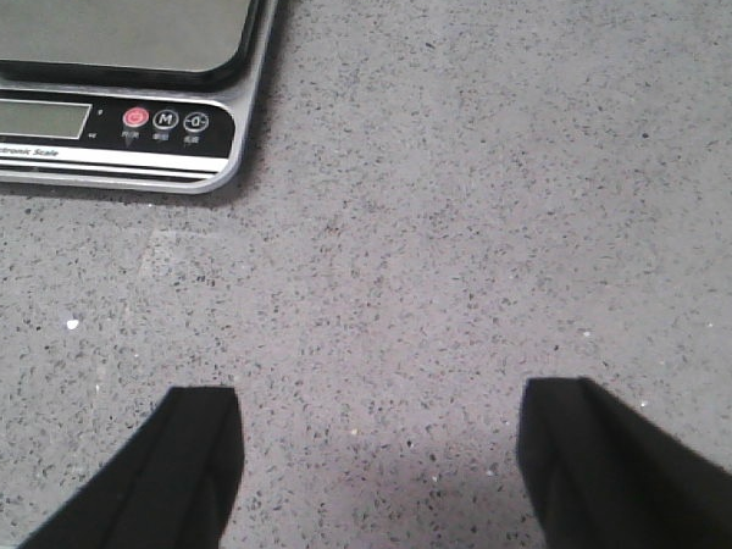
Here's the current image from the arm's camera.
> If I'm looking through this camera, how far away is the point at <513, 309> (meters)? Digits only.
0.266
> If I'm looking through this camera, how far away is the point at <44, 14> (meters)? Digits only.
0.305
> If I'm looking through this camera, how far away is the point at <515, 56> (meters)? Digits only.
0.342
> If I'm looking through this camera, how far away is the point at <46, 105> (meters)? Digits only.
0.292
> If I'm looking through this camera, how far away is the point at <401, 315> (meters)? Digits only.
0.264
> If I'm looking through this camera, how far away is the point at <564, 176> (meters)? Digits only.
0.301
> Under 0.17 m from the camera, the point at <444, 103>?
nope
